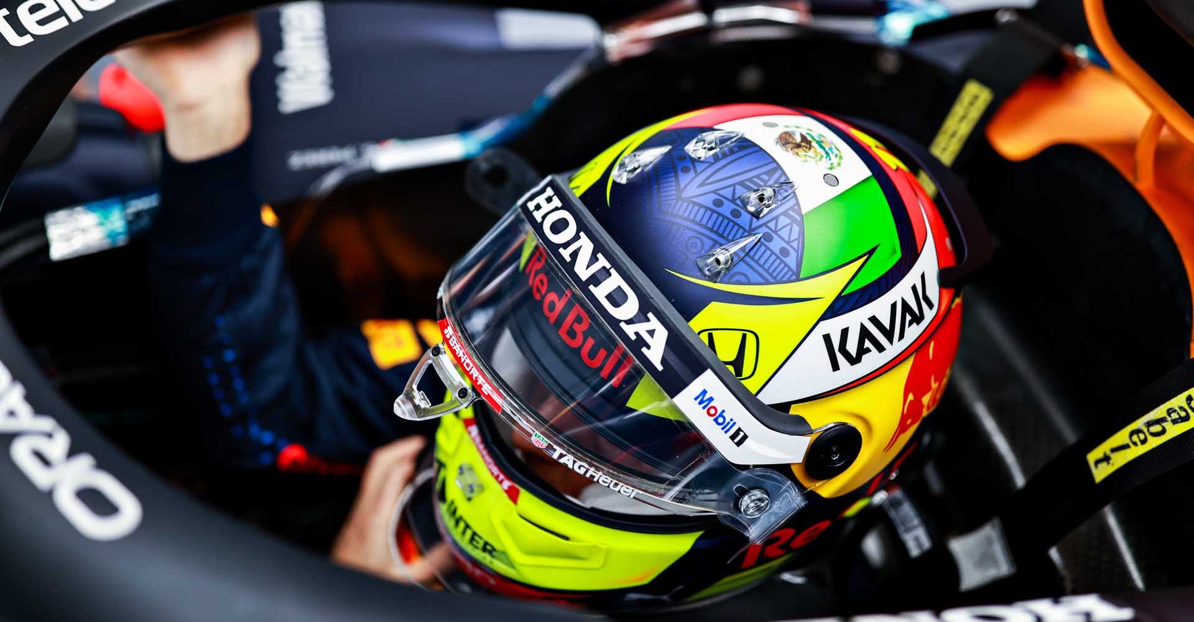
Query: Give me the depth of the clear visor shield.
Result: 0.655m
Query: How far does the racing helmet lie from the point of view of this shot?
Result: 0.620m
Query: From where the camera sits, does the point at (x=77, y=369) lie nearer than the point at (x=1045, y=508)? (yes/no)
Result: no
Query: Work out how far the point at (x=829, y=157) is from the camera's viewpoint.
Result: 0.677m
